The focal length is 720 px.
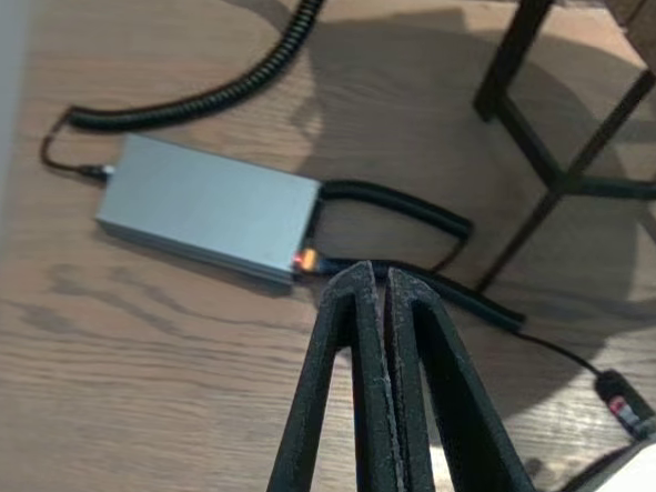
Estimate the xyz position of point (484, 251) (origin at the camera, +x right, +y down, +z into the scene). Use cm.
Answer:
(17.4, 0.8, 81.1)

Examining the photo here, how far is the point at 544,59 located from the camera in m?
0.93

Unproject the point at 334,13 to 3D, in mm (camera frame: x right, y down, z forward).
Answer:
(8, -285, 924)

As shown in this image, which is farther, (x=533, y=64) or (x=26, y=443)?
(x=533, y=64)

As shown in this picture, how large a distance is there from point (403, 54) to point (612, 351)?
42.8 centimetres

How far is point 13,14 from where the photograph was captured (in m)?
0.83

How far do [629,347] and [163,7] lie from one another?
0.68 m

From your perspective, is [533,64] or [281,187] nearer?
[281,187]

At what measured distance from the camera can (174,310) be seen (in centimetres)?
76.9

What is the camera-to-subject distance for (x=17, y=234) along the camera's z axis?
79.1 cm

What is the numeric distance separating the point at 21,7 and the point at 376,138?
0.44 m

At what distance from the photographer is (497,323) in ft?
2.53

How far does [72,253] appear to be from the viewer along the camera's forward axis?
0.79 m

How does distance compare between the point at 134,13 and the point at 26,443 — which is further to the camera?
the point at 134,13

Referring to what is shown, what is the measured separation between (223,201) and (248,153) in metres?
0.13

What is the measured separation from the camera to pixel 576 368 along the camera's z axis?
30.83 inches

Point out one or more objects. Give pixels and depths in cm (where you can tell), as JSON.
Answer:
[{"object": "flat grey metal box", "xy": [209, 208], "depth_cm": 72.6}, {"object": "black coiled cable", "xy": [275, 60]}]

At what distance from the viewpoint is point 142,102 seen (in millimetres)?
854
